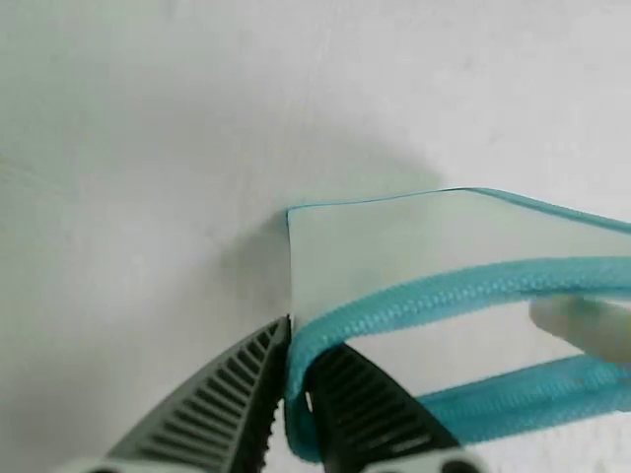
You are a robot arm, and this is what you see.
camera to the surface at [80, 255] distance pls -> Maybe 28.2 cm.
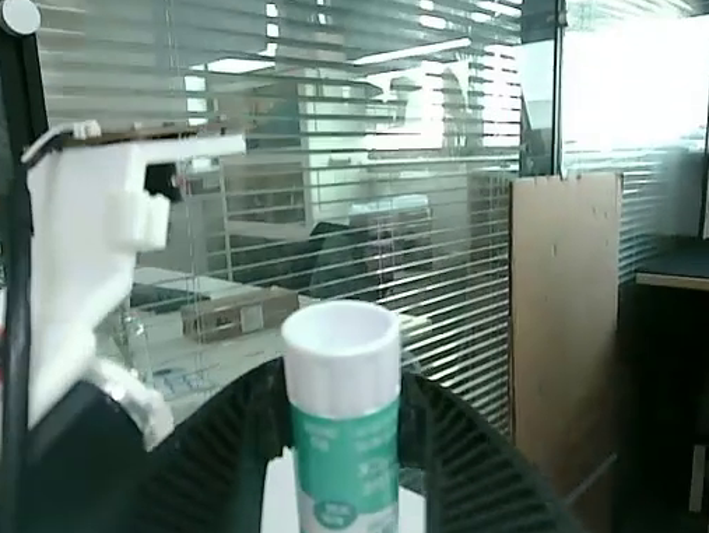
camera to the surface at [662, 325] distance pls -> Maybe 170.3 cm.
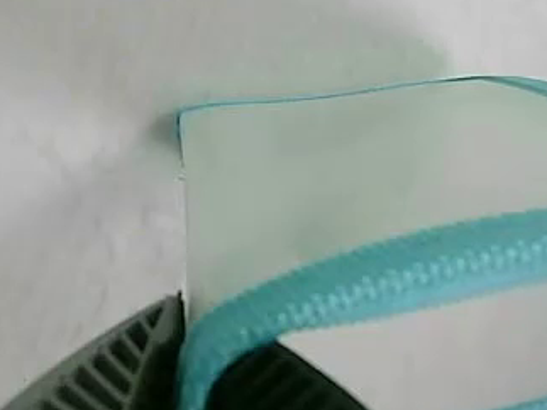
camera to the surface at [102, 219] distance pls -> Maybe 28.5 cm.
